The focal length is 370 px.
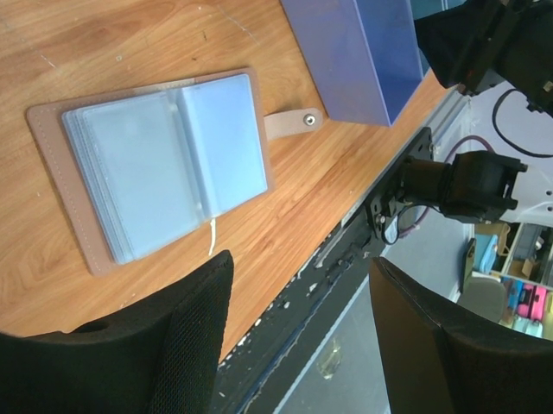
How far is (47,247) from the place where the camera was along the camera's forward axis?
0.711ft

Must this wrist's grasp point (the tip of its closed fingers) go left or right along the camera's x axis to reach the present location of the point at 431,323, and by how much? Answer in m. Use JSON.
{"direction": "right", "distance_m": 0.022}

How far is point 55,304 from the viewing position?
0.741 ft

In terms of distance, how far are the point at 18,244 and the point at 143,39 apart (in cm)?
13.7

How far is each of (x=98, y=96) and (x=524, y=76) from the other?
0.929 feet

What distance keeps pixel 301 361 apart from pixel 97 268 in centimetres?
27.6

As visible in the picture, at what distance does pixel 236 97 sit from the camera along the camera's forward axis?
280mm

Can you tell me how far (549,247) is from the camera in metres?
3.996

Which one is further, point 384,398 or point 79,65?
point 384,398

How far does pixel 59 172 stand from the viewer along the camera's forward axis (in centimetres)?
21.2

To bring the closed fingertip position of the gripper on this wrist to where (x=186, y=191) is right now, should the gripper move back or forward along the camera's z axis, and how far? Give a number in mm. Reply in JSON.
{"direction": "forward", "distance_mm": 112}

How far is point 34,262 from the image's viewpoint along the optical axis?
21.3cm

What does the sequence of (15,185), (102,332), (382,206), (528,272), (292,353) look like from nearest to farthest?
(102,332) → (15,185) → (292,353) → (382,206) → (528,272)

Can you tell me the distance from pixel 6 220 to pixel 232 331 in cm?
20.1

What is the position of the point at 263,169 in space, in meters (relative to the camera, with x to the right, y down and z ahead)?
(-0.010, -0.031, 0.315)

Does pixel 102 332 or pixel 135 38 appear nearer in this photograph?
pixel 102 332

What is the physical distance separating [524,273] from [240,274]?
4.709 metres

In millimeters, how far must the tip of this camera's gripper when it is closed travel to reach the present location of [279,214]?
208

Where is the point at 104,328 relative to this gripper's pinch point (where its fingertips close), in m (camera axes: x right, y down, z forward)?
(-0.044, 0.004, -0.074)

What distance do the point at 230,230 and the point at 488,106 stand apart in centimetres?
63.5

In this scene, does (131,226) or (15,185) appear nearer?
(15,185)

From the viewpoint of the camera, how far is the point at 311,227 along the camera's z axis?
400mm

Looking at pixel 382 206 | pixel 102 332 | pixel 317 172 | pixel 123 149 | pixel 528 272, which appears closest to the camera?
pixel 102 332

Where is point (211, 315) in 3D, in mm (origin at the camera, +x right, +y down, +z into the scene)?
(-19, 32, 111)

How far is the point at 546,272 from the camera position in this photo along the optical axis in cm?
394.3

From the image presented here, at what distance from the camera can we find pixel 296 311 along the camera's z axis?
409 millimetres

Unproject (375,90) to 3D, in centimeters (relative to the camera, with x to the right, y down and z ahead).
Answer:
(8.4, -9.9, 31.2)
